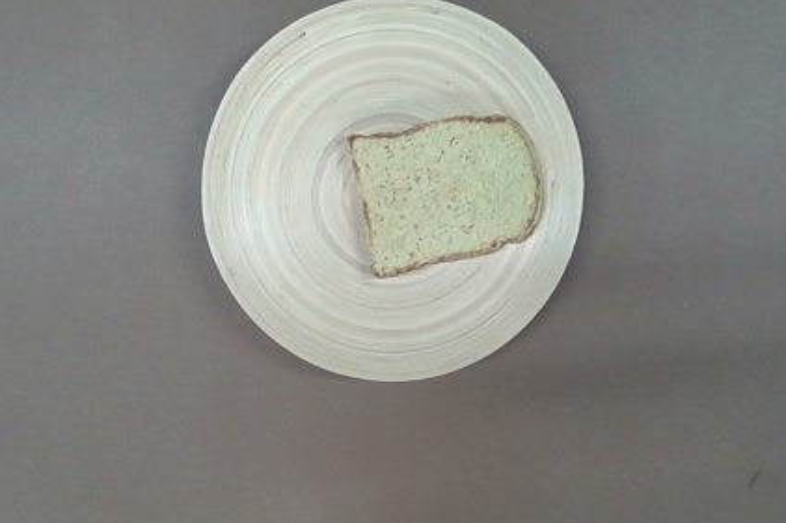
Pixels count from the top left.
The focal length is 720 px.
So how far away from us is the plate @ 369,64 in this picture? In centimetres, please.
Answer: The camera is 57.0 centimetres from the plate @ 369,64.
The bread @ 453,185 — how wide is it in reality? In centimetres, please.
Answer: About 14.1 centimetres across.
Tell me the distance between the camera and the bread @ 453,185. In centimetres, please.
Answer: Around 57.7 centimetres.
